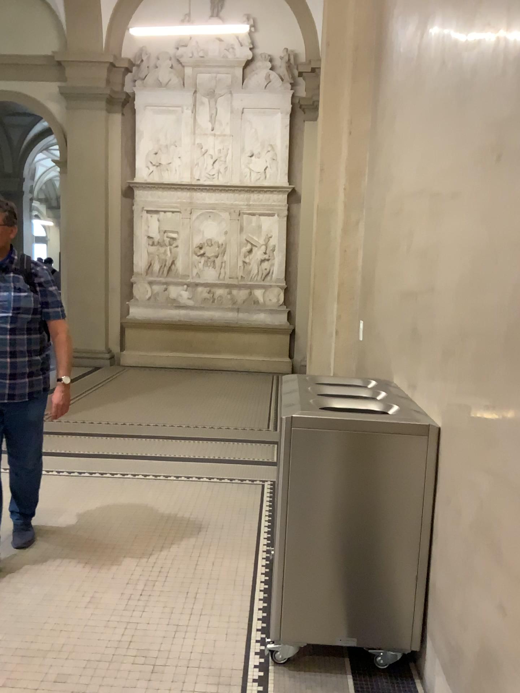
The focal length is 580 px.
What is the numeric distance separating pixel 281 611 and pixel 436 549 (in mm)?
635

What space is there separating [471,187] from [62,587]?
8.17 feet

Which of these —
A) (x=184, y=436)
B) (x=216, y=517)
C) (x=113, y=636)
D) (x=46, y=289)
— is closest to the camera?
(x=113, y=636)

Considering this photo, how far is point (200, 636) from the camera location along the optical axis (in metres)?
2.44

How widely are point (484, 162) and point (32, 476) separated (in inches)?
105

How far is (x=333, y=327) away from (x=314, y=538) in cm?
253

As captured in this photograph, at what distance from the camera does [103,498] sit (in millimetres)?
3846

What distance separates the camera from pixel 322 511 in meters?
2.17

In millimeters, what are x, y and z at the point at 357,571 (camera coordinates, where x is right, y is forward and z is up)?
(364, 2191, -857)

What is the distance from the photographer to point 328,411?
2.28 m

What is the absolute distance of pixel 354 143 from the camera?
4375 millimetres

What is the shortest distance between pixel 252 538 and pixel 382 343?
4.44 ft

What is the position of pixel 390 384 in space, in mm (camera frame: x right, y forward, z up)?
(682, 3066, -211)

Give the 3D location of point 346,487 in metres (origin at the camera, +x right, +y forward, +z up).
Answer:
(0.32, 2.15, -0.53)

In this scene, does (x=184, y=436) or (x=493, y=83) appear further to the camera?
(x=184, y=436)

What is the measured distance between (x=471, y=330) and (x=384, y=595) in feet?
3.57

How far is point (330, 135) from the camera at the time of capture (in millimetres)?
4699

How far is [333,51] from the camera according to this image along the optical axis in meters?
4.60

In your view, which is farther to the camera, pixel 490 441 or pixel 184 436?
pixel 184 436

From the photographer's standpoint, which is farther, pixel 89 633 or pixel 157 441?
pixel 157 441

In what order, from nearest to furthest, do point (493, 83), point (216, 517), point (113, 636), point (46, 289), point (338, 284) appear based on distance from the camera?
point (493, 83), point (113, 636), point (46, 289), point (216, 517), point (338, 284)

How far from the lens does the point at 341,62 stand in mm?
4453

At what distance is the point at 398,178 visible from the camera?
10.1 ft
